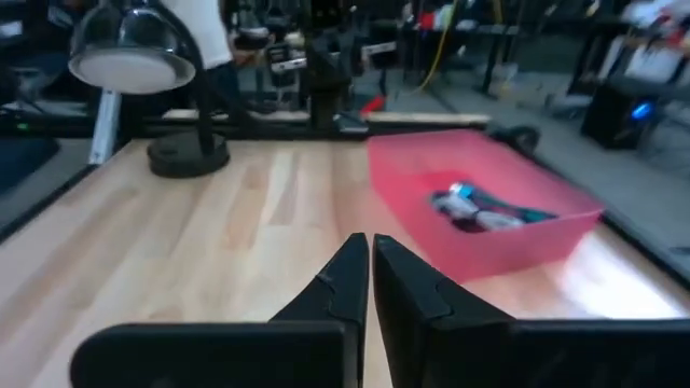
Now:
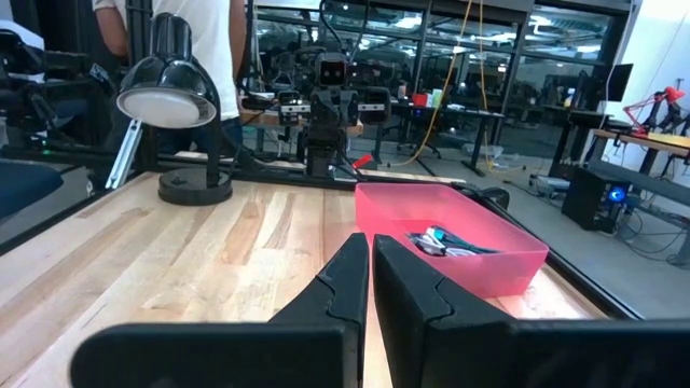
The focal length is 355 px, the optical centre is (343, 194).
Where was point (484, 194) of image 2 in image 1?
[511, 134]
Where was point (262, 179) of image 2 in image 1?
[262, 137]
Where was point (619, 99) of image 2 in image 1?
[650, 1]
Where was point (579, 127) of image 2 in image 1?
[602, 37]
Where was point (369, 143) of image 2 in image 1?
[374, 74]
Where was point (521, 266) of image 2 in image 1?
[568, 231]
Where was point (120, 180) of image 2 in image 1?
[104, 154]
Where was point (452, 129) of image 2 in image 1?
[462, 49]
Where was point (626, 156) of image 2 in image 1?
[657, 65]
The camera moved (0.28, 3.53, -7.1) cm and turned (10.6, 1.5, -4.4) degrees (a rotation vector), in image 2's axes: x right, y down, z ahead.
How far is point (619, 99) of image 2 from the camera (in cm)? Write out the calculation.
In image 1: (650, 1)
Lens distortion: small
Without the rotation = (650, 1) rotated by (-10.6, -1.5, 4.4) degrees = (624, 103)
Shift in x = 624 − 619 = 5 px, too small to triangulate
Estimated depth ≈ 352.1 cm
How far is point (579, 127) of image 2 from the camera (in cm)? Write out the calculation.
In image 1: (602, 37)
Lens distortion: small
Without the rotation = (602, 37) rotated by (-10.6, -1.5, 4.4) degrees = (582, 130)
Shift in x = 582 − 579 = 3 px, too small to triangulate
Estimated depth ≈ 389.4 cm
